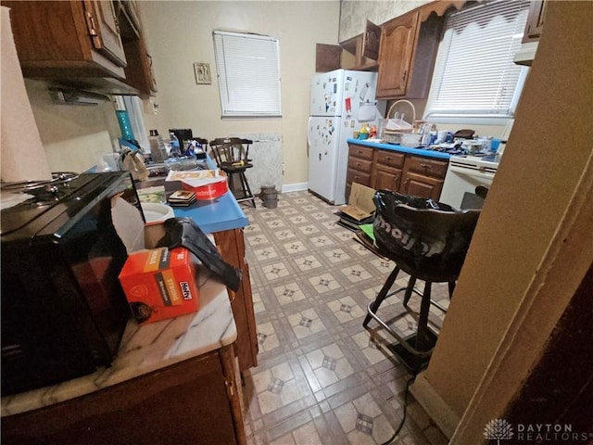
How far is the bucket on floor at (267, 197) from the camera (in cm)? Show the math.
Edge pixels: (269, 185), (269, 208)
True span ≈ 31.3 cm
Apparent span = 208 - 185 = 23 px
Focal length ≈ 240 px
Depth = focal length * true span / apparent span = 240 * 31.3 / 23 = 326.6 cm
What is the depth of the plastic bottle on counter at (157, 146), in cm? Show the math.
Edge pixels: (153, 129), (161, 162)
True span ≈ 27.4 cm
Apparent span = sqrt((161 - 153)^2 + (162 - 129)^2) = 34 px
Depth = focal length * true span / apparent span = 240 * 27.4 / 34 = 193.4 cm
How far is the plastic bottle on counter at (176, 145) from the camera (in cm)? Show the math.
Edge pixels: (173, 132), (173, 156)
True span ≈ 23.2 cm
Apparent span = 156 - 132 = 24 px
Depth = focal length * true span / apparent span = 240 * 23.2 / 24 = 232.0 cm
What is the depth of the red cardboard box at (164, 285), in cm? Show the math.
Edge pixels: (119, 282), (196, 282)
True span ≈ 15.2 cm
Apparent span = 196 - 119 = 77 px
Depth = focal length * true span / apparent span = 240 * 15.2 / 77 = 47.4 cm
